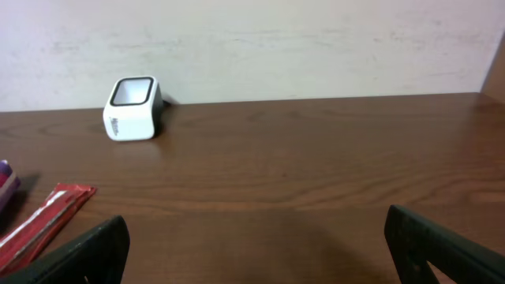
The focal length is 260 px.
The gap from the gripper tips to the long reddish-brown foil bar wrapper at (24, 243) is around 30.0 cm.
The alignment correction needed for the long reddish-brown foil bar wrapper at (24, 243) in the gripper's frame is 23.7 cm to the left and 13.7 cm down.
